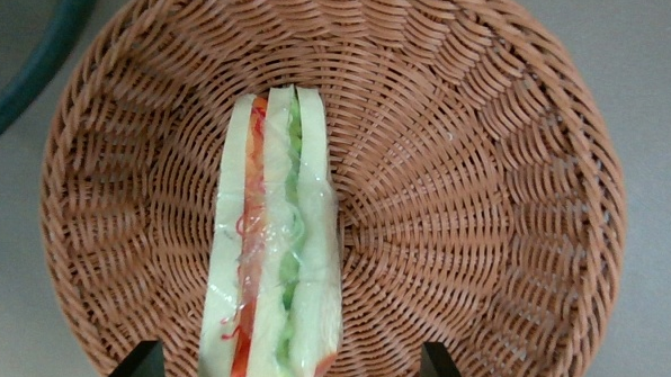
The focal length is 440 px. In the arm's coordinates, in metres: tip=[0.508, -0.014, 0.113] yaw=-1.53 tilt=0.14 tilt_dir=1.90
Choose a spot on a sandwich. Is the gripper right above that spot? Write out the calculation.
Sandwich: pixel (271, 253)
Where the gripper would land: (296, 348)
Offset right in the picture ≈ -0.013 m
Offset up in the picture ≈ 0.032 m
Picture right, in the arm's axes = (cos(yaw), sin(yaw)) = (cos(-1.53), sin(-1.53)) = (0.041, -0.999)
Picture up, in the arm's axes = (-sin(yaw), cos(yaw)) = (0.999, 0.041)
Move = offset right × picture right + offset up × picture up = -0.013 × (0.041, -0.999) + 0.032 × (0.999, 0.041) = (0.031, 0.014) m
New position = tip + move = (0.508, -0.014) + (0.031, 0.014) = (0.539, 0.000) m
Distance to move = √(0.031² + 0.014²) = 0.034 m
Lined up (within 0.02 m)? 0.034 ≥ 0.02, so no
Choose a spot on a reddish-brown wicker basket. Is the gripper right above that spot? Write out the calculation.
Reddish-brown wicker basket: pixel (483, 158)
Where the gripper would land: (296, 348)
Offset right in the picture ≈ 0.084 m
Offset up in the picture ≈ 0.063 m
Picture right, in the arm's axes = (cos(yaw), sin(yaw)) = (cos(-1.53), sin(-1.53)) = (0.041, -0.999)
Picture up, in the arm's axes = (-sin(yaw), cos(yaw)) = (0.999, 0.041)
Move = offset right × picture right + offset up × picture up = 0.084 × (0.041, -0.999) + 0.063 × (0.999, 0.041) = (0.066, -0.081) m
New position = tip + move = (0.508, -0.014) + (0.066, -0.081) = (0.574, -0.095) m
Distance to move = √(0.066² + (-0.081)²) = 0.104 m
Lined up (within 0.02 m)? 0.104 ≥ 0.02, so no
